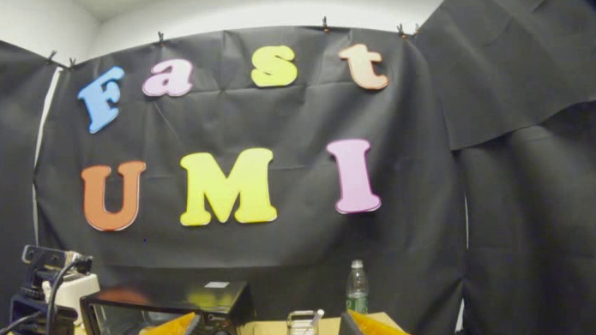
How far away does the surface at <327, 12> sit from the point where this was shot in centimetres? 132.6
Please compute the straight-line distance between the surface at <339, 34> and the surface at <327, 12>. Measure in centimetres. 26.7
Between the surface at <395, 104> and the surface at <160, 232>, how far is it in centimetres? 106.8
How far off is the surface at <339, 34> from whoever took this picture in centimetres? 122.6
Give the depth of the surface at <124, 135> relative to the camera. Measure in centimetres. 99.7
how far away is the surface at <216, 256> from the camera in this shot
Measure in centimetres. 87.0
